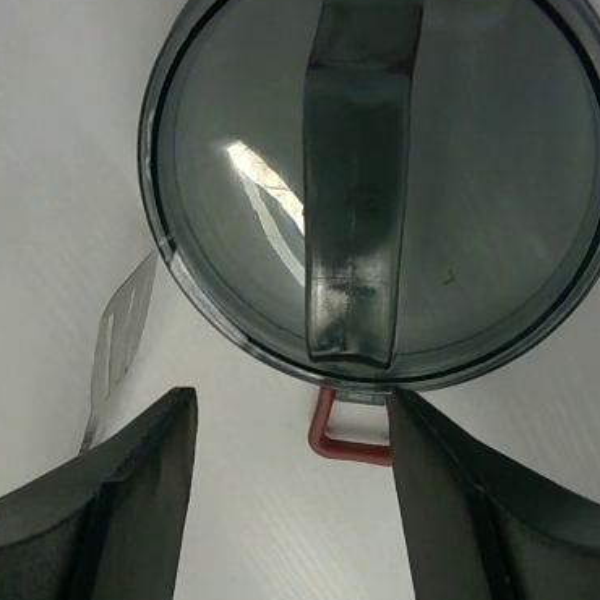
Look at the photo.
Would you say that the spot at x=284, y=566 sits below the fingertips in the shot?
Yes
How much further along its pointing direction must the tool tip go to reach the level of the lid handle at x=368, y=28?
6.5 cm
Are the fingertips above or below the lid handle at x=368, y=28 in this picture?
Below
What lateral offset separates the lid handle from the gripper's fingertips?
Right 1.8 cm
